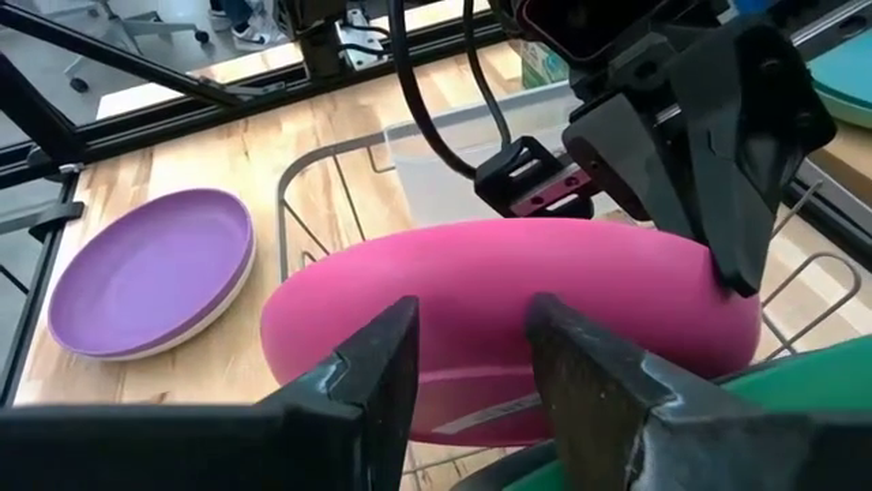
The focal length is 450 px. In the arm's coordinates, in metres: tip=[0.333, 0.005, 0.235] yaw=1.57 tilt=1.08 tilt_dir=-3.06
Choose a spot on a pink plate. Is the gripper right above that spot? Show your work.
Pink plate: pixel (504, 321)
Spot straight below the gripper: (476, 318)
Error right in the image ≈ 0.007 m
Error up in the image ≈ 0.000 m
Image right, in the arm's axes = (cos(yaw), sin(yaw)) = (cos(1.57), sin(1.57)) = (0.001, 1.000)
Image up, in the arm's axes = (-sin(yaw), cos(yaw)) = (-1.000, 0.001)
Move = error right × image right + error up × image up = 0.007 × (0.001, 1.000) + 0.000 × (-1.000, 0.001) = (0.000, 0.007) m
Target = tip + move = (0.333, 0.005) + (0.000, 0.007) = (0.333, 0.012) m
Length of the move = √(0.000² + 0.007²) = 0.007 m
Lined up (within 0.02 m)? 0.007 < 0.02, so yes
